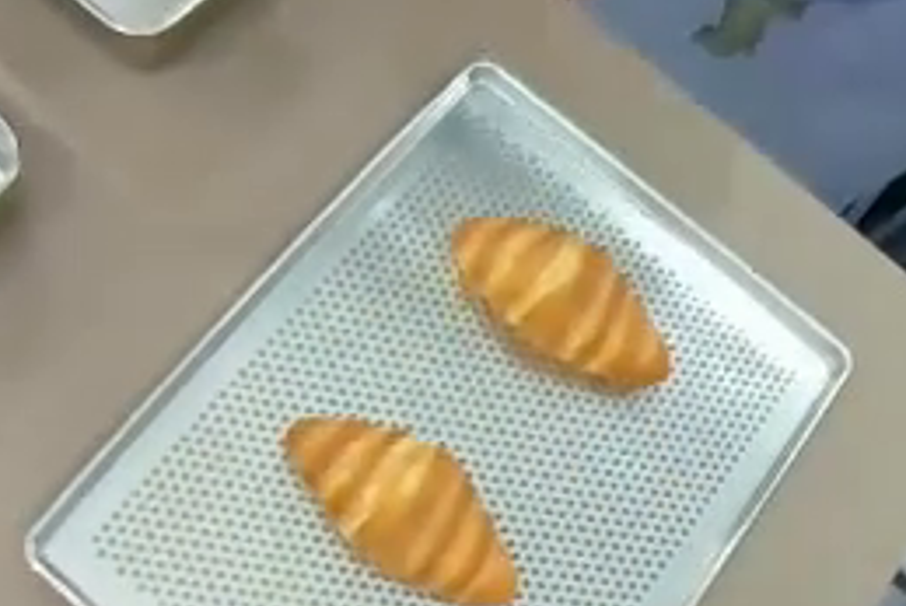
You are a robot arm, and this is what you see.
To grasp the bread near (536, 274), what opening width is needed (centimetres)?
6.9 cm wide.
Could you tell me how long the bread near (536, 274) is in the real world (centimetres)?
It's about 13.6 cm long.
